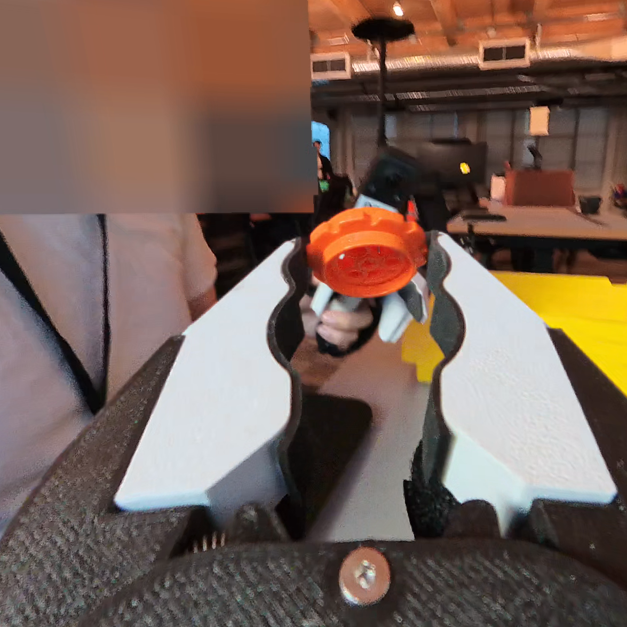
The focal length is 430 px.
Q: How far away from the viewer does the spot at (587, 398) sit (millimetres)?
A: Around 73 millimetres
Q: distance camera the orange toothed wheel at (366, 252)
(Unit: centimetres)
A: Around 12.9 centimetres
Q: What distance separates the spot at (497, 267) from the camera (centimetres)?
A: Around 255.4 centimetres
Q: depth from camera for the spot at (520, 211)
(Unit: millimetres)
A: Around 2254 millimetres
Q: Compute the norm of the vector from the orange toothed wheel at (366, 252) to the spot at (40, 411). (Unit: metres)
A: Around 0.287 metres
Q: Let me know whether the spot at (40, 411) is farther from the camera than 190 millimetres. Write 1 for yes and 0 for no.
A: 1
